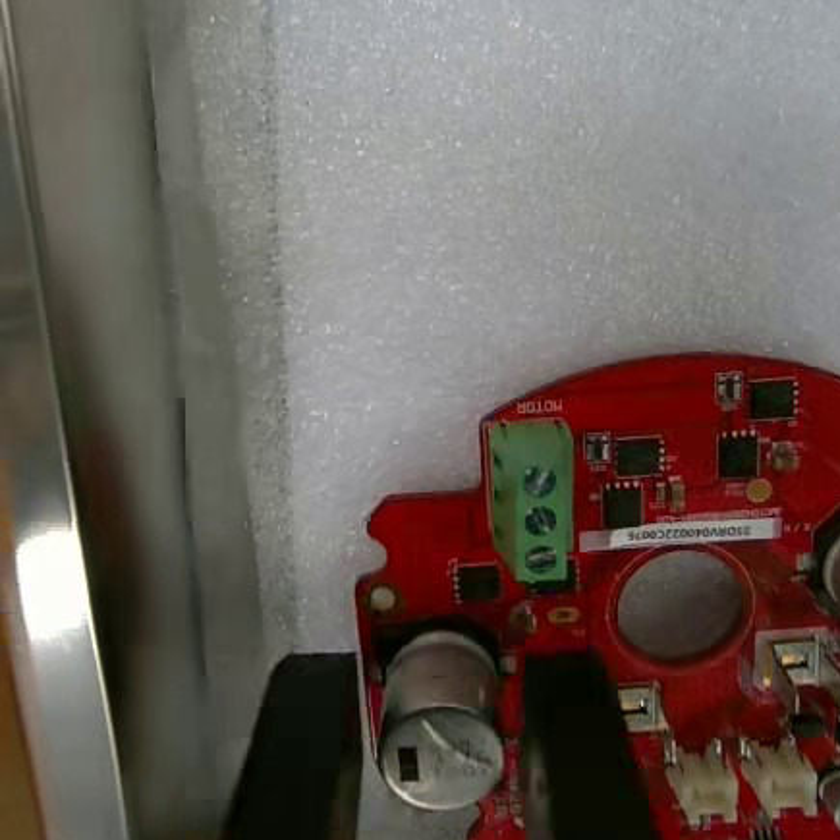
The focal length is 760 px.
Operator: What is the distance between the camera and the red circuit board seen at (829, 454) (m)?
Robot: 0.104 m.
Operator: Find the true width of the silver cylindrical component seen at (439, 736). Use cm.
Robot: 1.3 cm.
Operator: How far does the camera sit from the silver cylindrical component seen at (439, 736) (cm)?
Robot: 9.3 cm.
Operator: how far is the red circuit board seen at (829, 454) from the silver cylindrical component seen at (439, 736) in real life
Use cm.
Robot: 6.4 cm.
